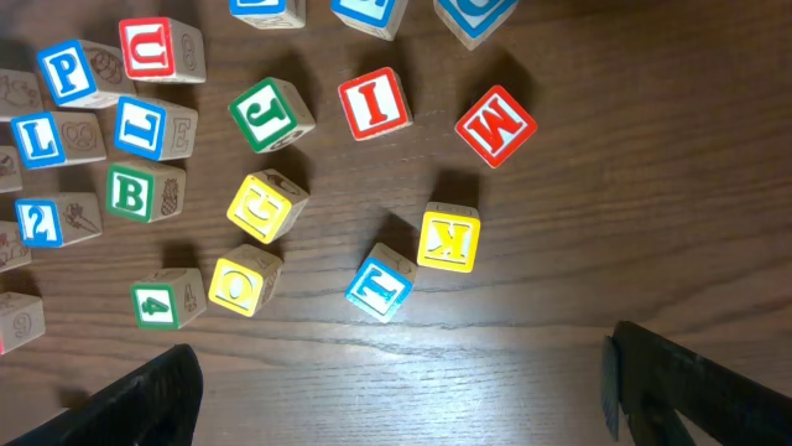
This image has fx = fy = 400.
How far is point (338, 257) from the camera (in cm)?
25.7
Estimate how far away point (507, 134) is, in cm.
19.7
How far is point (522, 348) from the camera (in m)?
0.253
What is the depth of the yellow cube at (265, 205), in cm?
23.0
